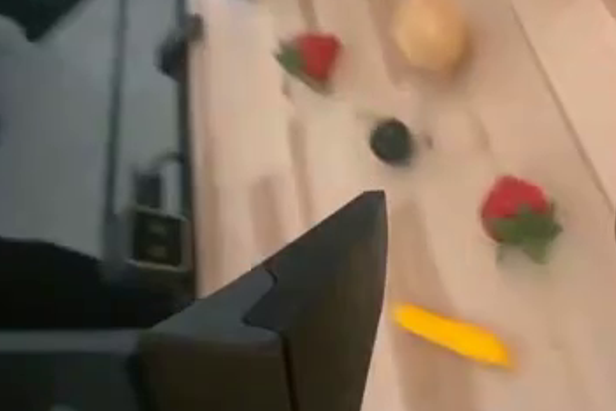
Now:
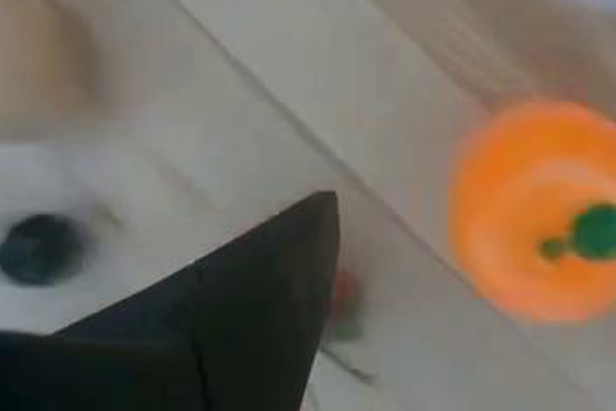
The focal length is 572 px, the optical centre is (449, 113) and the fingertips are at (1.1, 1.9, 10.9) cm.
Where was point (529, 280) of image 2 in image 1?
out of view
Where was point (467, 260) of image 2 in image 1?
out of view
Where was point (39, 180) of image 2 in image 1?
[406, 108]
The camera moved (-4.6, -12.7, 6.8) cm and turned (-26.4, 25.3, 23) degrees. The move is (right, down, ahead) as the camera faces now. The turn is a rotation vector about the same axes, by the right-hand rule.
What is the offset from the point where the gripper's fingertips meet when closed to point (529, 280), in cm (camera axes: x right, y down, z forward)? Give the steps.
In image 1: out of view, so can't triangulate
Depth ≈ 13.3 cm
Right of the camera = (x − centre x) × depth / focal length = (529 − 449) × 13.3 / 572 = 1.9 cm
Down from the camera = (y − centre y) × depth / focal length = (280 − 113) × 13.3 / 572 = 3.9 cm
Offset = (right, down, depth) − fingertips = (1.9, 3.9, 13.3) − (1.1, 1.9, 10.9) = (0.8, 2.0, 2.4) cm
Between the fingers? no
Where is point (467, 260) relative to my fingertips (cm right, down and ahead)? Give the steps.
In image 1: out of view, so can't triangulate
Depth ≈ 13.8 cm
Right of the camera = (x − centre x) × depth / focal length = (467 − 449) × 13.8 / 572 = 0.4 cm
Down from the camera = (y − centre y) × depth / focal length = (260 − 113) × 13.8 / 572 = 3.5 cm
Offset = (right, down, depth) − fingertips = (0.4, 3.5, 13.8) − (1.1, 1.9, 10.9) = (-0.7, 1.6, 2.9) cm
Between the fingers? no
